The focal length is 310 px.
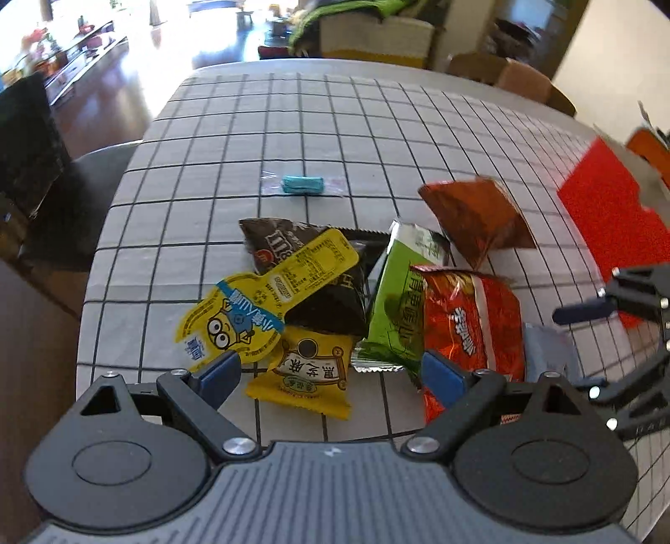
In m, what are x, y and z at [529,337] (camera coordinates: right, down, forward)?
(0.140, 0.042, 0.187)

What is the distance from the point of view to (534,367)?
0.578ft

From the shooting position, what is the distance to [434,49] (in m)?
1.573

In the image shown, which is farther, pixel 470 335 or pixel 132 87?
pixel 132 87

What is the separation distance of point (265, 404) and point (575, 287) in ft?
1.004

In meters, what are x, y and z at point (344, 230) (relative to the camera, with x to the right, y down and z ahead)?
(0.008, -0.033, 0.210)

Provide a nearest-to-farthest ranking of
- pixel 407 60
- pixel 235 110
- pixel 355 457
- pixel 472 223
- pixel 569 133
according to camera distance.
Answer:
pixel 355 457, pixel 472 223, pixel 235 110, pixel 569 133, pixel 407 60

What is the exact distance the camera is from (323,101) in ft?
1.115

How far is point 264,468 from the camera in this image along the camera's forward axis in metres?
0.052

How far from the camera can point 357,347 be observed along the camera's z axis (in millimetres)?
182

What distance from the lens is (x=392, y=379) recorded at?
0.613 feet

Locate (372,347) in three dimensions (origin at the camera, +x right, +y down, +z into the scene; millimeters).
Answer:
(24, 40, 179)

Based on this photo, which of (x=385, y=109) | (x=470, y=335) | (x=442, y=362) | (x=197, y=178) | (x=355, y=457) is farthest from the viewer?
(x=385, y=109)

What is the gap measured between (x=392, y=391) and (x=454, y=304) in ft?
0.220

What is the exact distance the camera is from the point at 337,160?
0.284 meters

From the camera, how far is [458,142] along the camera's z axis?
34.0 centimetres

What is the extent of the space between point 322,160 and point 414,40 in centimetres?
180.5

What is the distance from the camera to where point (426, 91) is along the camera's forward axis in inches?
15.95

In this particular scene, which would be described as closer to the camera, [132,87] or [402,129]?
[402,129]

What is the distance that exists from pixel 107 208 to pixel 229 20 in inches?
127.55

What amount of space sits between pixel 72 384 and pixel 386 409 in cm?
113.3

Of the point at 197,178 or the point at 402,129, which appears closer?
the point at 197,178

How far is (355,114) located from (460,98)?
0.727 feet
